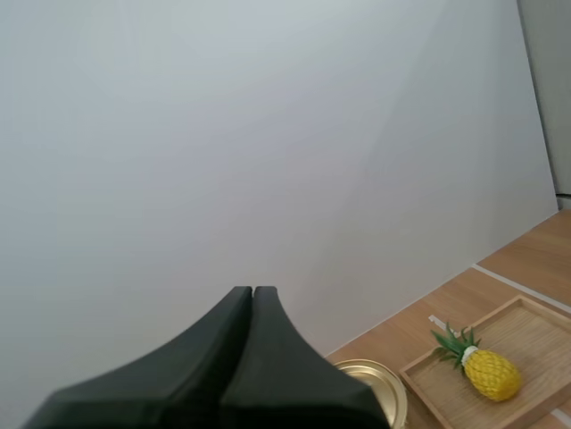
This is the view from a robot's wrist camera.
Relative to the point at (x=198, y=346), how far back does the point at (x=48, y=125) sit in metres? Roughly is fine. Answer: around 0.41 m
So how far away from us is the point at (x=5, y=310) in this picture in metres? Roughly is fine. Answer: around 0.53 m
Where along the depth axis is the point at (x=310, y=312), counting from the camera in metres? Roughly is fine. Answer: around 0.68 m
